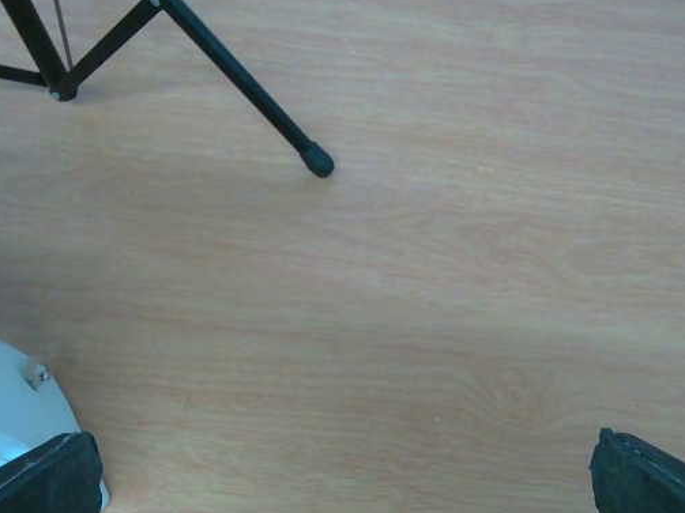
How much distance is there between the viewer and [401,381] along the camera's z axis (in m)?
0.32

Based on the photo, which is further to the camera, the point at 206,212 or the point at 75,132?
the point at 75,132

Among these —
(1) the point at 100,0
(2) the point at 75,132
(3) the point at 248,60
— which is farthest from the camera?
(1) the point at 100,0

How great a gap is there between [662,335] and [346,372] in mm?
207

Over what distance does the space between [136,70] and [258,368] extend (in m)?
0.30

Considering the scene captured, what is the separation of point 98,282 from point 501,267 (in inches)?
10.76

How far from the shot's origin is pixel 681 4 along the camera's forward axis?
54.1 cm

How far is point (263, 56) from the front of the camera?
0.48 metres

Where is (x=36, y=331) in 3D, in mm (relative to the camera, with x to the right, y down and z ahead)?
(-195, 48, 336)

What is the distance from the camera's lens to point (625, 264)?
0.37 meters

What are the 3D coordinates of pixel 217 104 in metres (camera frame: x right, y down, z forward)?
(-0.105, -0.127, 0.450)

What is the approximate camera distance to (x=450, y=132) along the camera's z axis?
1.437ft

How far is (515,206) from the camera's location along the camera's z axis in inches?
15.68

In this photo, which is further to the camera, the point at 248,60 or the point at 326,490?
the point at 248,60

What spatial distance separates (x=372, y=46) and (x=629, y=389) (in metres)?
0.35

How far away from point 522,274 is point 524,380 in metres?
0.08

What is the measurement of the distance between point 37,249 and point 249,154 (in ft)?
0.55

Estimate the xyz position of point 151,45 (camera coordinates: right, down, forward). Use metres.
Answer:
(-0.173, -0.192, 0.489)

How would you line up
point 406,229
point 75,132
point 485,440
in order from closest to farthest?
point 485,440, point 406,229, point 75,132

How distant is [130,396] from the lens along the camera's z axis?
315 millimetres

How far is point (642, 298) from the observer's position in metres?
0.36

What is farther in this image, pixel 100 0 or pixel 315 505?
pixel 100 0

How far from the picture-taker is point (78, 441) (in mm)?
88
